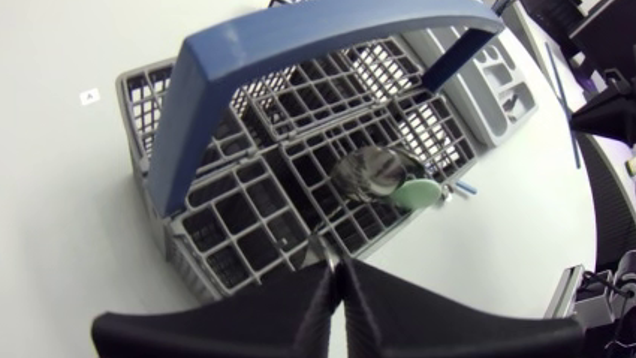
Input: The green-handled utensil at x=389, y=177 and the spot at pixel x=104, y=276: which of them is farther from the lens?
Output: The spot at pixel x=104, y=276
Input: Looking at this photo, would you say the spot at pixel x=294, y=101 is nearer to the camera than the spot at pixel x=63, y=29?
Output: Yes
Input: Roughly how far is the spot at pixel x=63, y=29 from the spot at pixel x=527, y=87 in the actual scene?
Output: 30.7 in
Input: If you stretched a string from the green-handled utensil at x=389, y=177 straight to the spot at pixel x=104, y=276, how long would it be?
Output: 8.4 in
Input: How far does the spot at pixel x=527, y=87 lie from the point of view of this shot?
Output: 23.2 in
